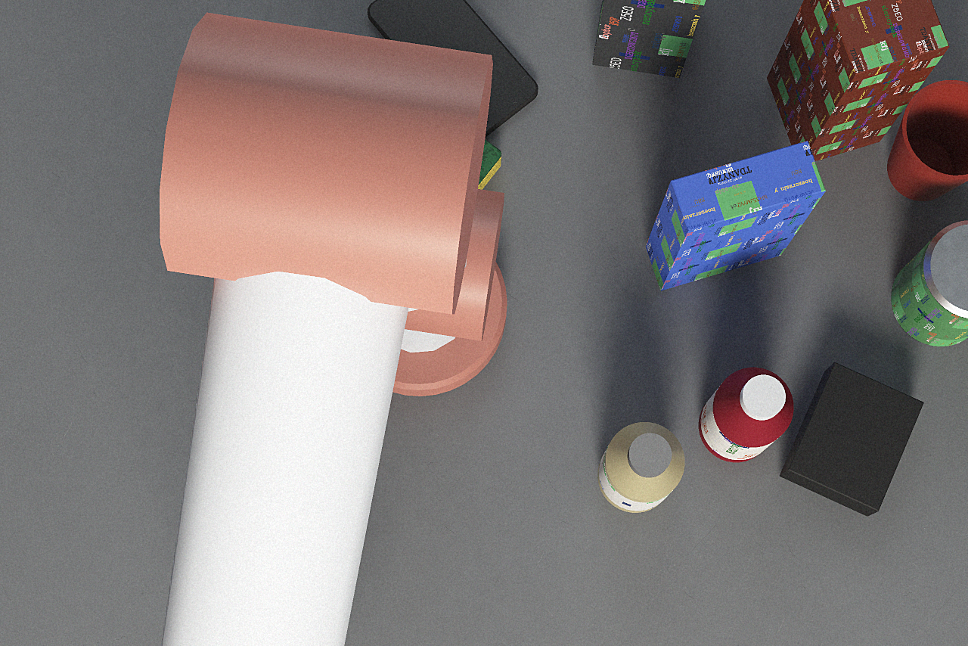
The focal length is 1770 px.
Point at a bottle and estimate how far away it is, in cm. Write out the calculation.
Location: (746, 414)
Opposite edges: (718, 388), (772, 442)
Apparent span = sqrt((772 - 718)^2 + (442 - 388)^2) = 76 px
Actual span: about 5.4 cm
Distance from the camera = focal length * actual span / apparent span = 1770 * 5.4 / 76 = 125.8 cm
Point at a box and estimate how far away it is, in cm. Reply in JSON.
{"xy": [733, 215], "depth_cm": 121.1}
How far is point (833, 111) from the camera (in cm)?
127.7
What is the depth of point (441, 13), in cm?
142.4
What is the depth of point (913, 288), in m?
1.314
